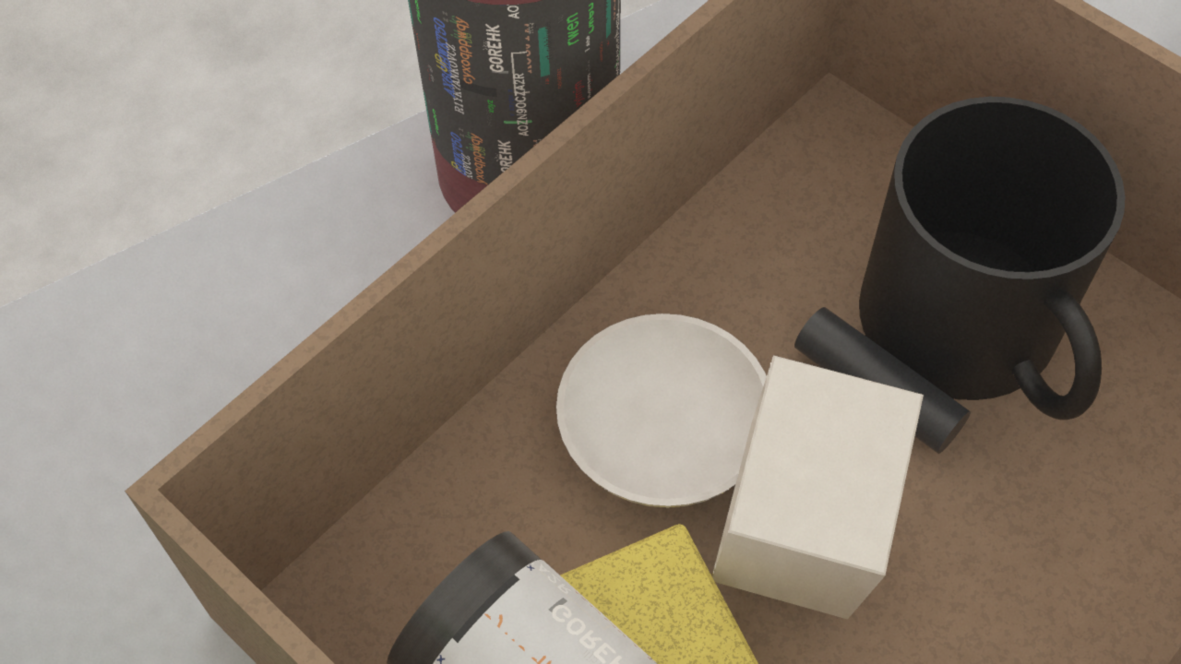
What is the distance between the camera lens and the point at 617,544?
0.592 m

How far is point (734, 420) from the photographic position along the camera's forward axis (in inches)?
24.15

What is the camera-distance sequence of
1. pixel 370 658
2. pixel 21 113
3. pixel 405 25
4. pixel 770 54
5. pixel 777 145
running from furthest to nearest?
pixel 405 25
pixel 21 113
pixel 777 145
pixel 770 54
pixel 370 658

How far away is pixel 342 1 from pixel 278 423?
0.604m

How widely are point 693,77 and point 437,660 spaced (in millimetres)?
269

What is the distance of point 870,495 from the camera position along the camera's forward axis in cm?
49.7

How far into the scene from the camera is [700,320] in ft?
2.032

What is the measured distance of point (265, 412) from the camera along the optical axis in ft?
1.646

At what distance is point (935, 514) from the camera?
1.959ft

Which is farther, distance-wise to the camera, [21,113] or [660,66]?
[21,113]

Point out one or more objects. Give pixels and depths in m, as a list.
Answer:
- cylinder [880, 366]: 0.608 m
- bowl [660, 409]: 0.620 m

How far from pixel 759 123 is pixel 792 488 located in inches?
9.78

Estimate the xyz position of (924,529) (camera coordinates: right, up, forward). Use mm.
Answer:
(137, -81, 594)

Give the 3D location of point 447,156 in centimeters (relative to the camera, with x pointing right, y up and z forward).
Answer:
(-6.4, 7.9, 64.5)

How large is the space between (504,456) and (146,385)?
16.4 cm

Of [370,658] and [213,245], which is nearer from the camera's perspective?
[370,658]

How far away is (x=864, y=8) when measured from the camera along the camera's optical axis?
672mm

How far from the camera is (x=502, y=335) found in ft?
2.011
